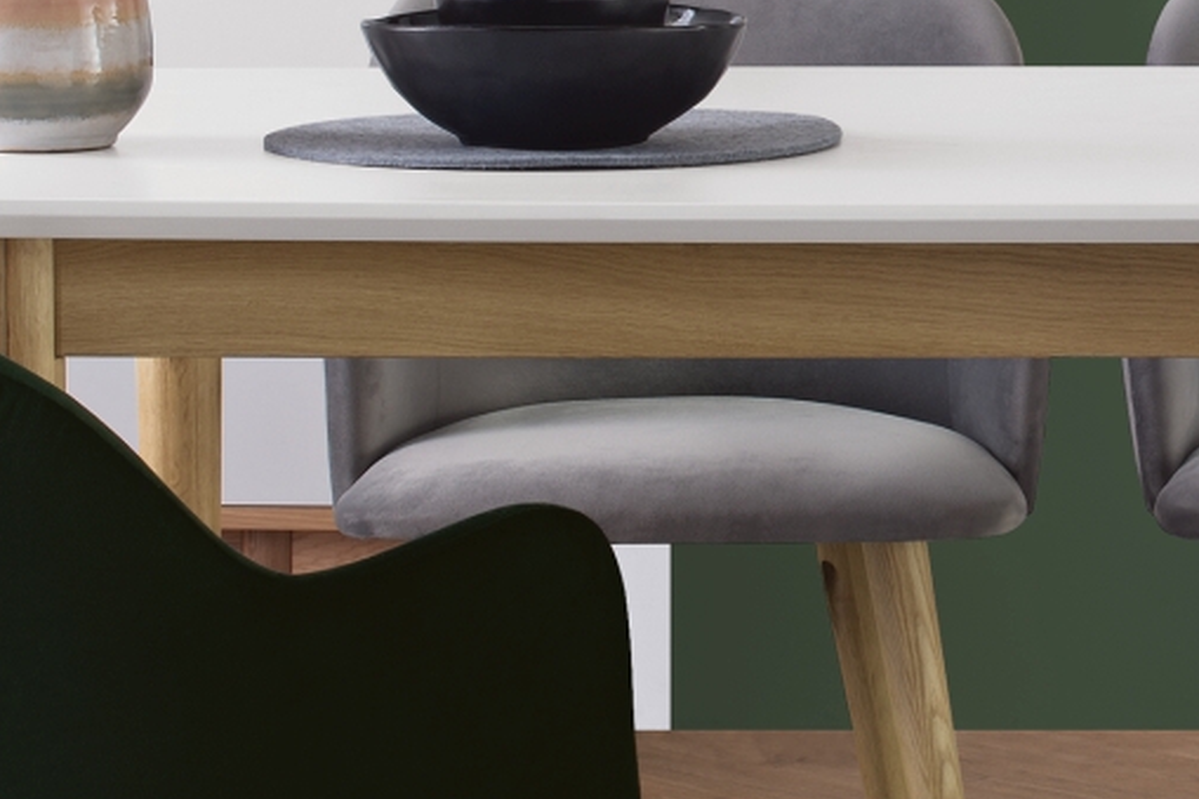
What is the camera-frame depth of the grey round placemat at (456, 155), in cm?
247.9
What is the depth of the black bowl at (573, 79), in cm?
243.8
